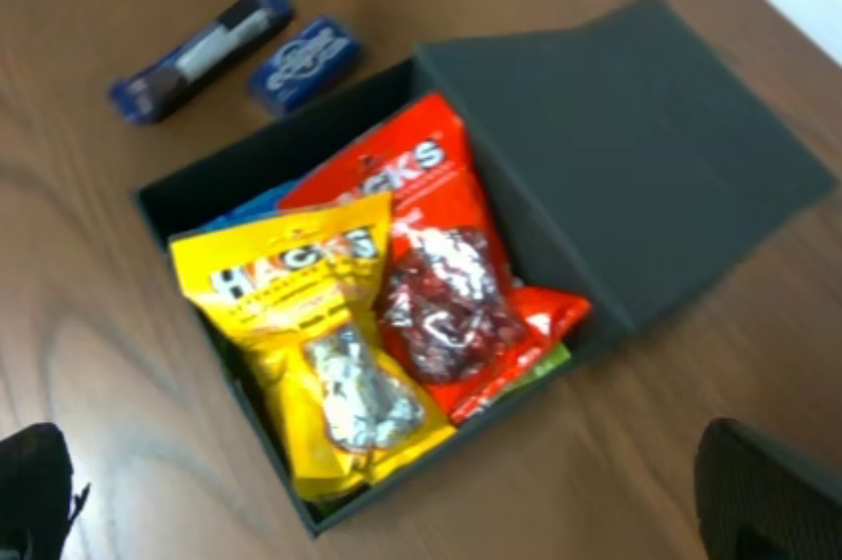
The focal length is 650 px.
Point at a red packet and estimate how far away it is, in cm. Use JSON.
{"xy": [469, 325], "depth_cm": 34.4}
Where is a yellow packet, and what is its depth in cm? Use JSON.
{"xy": [284, 272], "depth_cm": 31.7}
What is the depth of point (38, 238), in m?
0.412
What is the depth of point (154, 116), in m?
0.439
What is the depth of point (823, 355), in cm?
40.5
